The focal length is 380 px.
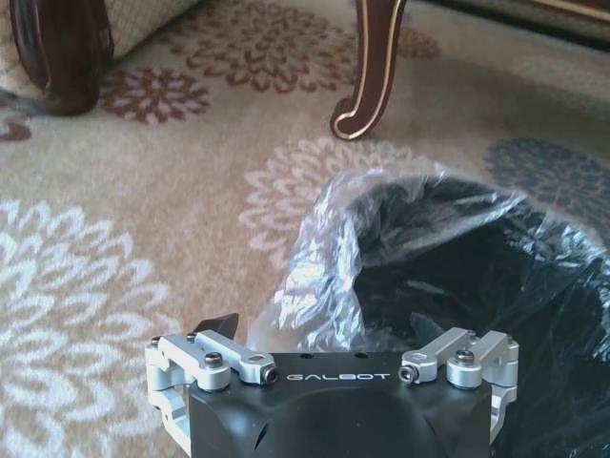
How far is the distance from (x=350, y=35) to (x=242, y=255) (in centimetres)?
93.8

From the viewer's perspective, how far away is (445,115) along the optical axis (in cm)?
92.6

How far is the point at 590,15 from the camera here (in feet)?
1.80

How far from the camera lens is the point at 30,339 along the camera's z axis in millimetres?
406

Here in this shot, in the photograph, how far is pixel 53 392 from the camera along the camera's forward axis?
37.7 cm

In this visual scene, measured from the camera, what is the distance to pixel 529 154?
0.88 metres

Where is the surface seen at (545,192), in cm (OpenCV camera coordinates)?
(50.2, -8.7, 78.0)

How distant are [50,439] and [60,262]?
0.21 meters

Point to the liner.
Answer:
[324, 277]

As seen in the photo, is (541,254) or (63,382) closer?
(541,254)

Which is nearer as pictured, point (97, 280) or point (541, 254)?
point (541, 254)

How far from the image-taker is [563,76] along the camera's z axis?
50.05 inches

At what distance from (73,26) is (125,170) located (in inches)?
9.20

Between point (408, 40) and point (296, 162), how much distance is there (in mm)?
822

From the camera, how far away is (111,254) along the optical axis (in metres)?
0.50

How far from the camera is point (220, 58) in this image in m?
0.92

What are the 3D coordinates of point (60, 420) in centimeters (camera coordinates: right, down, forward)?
(-23.8, 18.1, 36.2)

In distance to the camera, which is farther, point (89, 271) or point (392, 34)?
point (392, 34)
